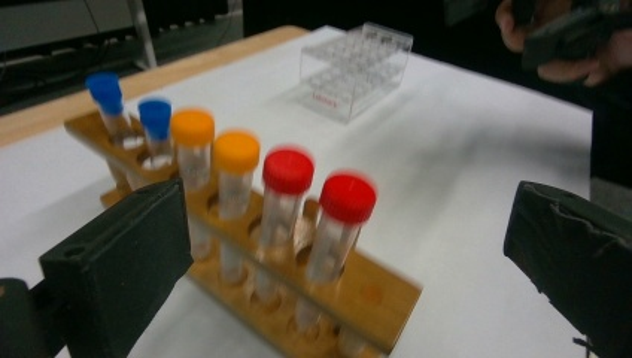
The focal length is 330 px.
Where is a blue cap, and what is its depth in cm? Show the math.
Pixel: (154, 108)
Edge pixels: (155, 99), (155, 139)
Size in the image = 139 - 99 = 40 px
Actual size ≈ 2.1 cm
Depth = focal length × actual size / size in the image = 330 × 2.1 / 40 = 17.3 cm
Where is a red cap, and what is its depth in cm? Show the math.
Pixel: (348, 196)
Edge pixels: (324, 189), (374, 205)
Size in the image = √((374 - 324)² + (205 - 189)²) = 52 px
Actual size ≈ 1.9 cm
Depth = focal length × actual size / size in the image = 330 × 1.9 / 52 = 12.1 cm
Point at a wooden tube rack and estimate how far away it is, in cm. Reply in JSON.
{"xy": [365, 303], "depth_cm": 13.8}
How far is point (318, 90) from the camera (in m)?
0.41
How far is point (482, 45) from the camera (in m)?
0.81
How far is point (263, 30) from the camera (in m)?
1.55
